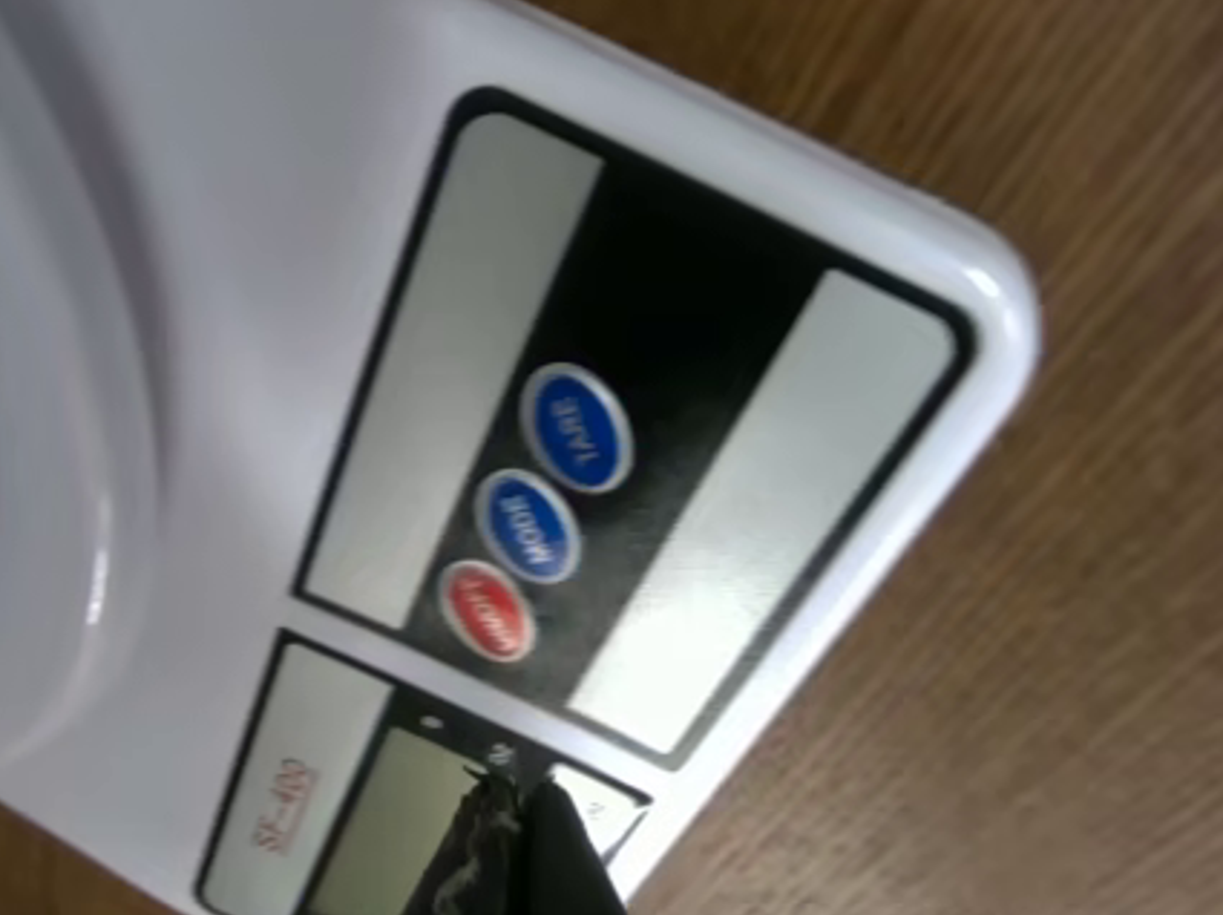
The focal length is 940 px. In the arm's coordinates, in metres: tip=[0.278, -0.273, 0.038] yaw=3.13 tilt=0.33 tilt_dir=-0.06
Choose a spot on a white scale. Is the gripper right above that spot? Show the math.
White scale: pixel (482, 387)
Going straight down, the gripper lands at: (601, 680)
Offset right in the image ≈ -0.014 m
Offset up in the image ≈ 0.039 m
Image right, in the arm's axes = (cos(yaw), sin(yaw)) = (cos(3.13), sin(3.13)) = (-1.000, 0.012)
Image up, in the arm's axes = (-sin(yaw), cos(yaw)) = (-0.012, -1.000)
Move = offset right · image right + offset up · image up = -0.014 · (-1.000, 0.012) + 0.039 · (-0.012, -1.000) = (0.014, -0.039) m
Target = tip + move = (0.278, -0.273) + (0.014, -0.039) = (0.292, -0.312) m
Length of the move = √(0.014² + (-0.039)²) = 0.041 m
Lined up (within 0.02 m)? 0.041 ≥ 0.02, so no
